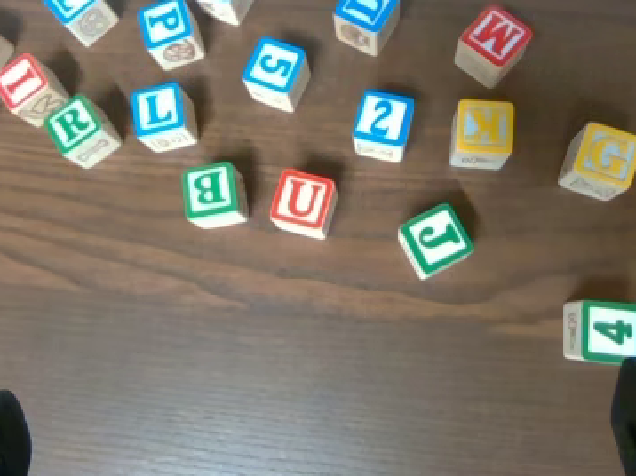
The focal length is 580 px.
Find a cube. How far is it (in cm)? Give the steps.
Pixel: (604, 148)
Opposite edges: (589, 196), (612, 129)
Size in pixels = √((612 − 589)² + (196 − 129)²) = 71 px
Real size ≈ 3.9 cm
Distance = focal length × real size ÷ size in pixels = 580 × 3.9 ÷ 71 = 31.9 cm
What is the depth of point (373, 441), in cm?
32.1
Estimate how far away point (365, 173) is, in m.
0.35
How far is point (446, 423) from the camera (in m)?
0.32
